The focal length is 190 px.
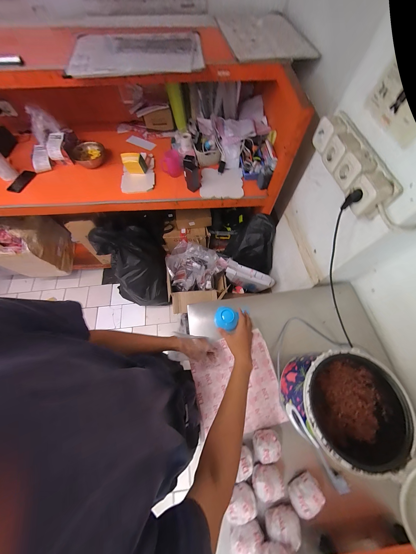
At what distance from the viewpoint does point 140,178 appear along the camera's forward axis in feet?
3.76

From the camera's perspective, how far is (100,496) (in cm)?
18.1

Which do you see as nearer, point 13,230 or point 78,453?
point 78,453

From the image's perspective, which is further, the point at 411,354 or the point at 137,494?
the point at 411,354

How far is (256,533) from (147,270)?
125.3cm

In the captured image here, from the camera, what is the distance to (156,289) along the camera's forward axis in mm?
1484

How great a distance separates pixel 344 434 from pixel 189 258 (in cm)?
121.4

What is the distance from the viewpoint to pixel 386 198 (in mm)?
489

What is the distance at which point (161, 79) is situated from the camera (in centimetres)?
93.8

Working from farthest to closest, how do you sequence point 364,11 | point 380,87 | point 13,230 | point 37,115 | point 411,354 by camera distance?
point 13,230 → point 37,115 → point 364,11 → point 411,354 → point 380,87

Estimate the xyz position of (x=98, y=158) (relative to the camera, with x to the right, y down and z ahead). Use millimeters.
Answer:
(-682, -738, 1176)

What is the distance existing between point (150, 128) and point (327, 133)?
1319mm

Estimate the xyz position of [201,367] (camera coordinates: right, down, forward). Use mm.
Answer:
(-24, 314, 655)

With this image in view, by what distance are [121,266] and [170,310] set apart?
541mm

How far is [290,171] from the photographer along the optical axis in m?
0.95

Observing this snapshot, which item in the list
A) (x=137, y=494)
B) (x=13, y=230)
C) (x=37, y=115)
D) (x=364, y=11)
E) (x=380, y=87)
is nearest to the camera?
(x=137, y=494)

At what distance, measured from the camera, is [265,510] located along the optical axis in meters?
0.52

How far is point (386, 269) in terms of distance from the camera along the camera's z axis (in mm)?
704

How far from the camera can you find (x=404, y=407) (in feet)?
1.51

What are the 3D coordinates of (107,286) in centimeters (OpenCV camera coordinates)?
(-93.8, 8.8, 175.9)

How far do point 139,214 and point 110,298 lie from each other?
870 millimetres

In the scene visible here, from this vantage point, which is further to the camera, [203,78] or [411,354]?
[203,78]

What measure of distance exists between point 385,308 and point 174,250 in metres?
1.22
